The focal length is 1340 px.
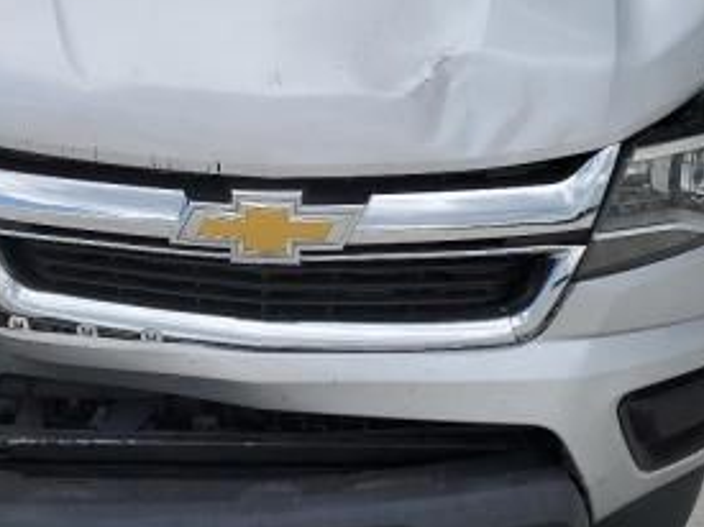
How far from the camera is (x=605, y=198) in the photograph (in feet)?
7.19

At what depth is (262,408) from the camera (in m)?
2.09

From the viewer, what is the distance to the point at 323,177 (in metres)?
2.07

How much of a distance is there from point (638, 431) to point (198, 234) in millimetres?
804

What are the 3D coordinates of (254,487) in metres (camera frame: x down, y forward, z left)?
(0.35, 2.10, 0.15)

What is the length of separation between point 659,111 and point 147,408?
991mm

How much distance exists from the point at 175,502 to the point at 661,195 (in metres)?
0.95

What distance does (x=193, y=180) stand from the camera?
2068 mm

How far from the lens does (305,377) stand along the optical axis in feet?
6.80

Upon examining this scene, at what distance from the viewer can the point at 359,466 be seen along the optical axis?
218 centimetres

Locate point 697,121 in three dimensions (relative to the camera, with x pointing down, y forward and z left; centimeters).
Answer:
(-25, 239, -61)

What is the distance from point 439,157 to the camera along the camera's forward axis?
208 cm

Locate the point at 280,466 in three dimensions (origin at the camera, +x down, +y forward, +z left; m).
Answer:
(0.33, 2.16, 0.12)

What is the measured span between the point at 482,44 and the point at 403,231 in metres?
0.40

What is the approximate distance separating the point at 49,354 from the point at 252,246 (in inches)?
14.3

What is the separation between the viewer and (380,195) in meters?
2.09

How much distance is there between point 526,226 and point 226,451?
595 millimetres

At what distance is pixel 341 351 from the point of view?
209 centimetres
